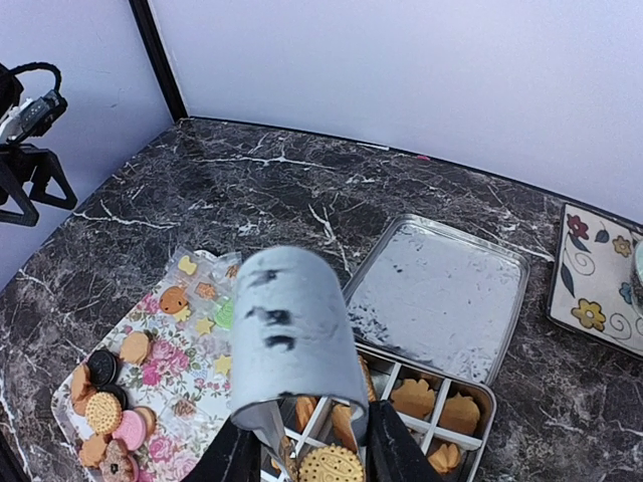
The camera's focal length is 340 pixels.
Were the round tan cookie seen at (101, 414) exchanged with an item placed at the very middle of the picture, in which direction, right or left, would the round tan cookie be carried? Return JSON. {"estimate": "right"}
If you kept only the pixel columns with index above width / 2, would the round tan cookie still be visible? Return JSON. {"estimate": "no"}
